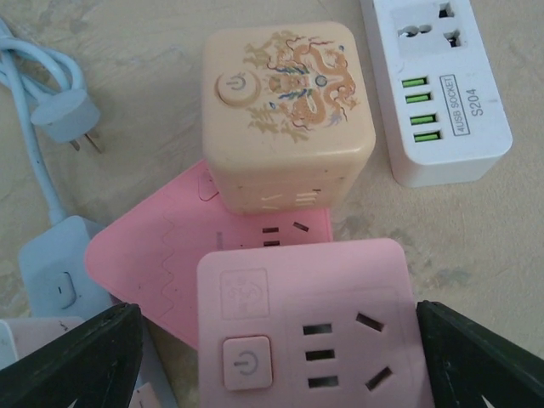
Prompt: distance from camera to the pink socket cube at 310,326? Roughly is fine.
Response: 9 centimetres.

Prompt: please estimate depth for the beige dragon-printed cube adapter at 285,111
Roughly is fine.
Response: 11 centimetres.

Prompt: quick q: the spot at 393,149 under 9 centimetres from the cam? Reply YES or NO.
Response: NO.

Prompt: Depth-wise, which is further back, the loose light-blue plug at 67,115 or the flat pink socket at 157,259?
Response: The loose light-blue plug.

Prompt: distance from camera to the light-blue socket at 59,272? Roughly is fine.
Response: 17 centimetres.

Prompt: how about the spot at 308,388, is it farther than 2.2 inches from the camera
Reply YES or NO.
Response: YES.

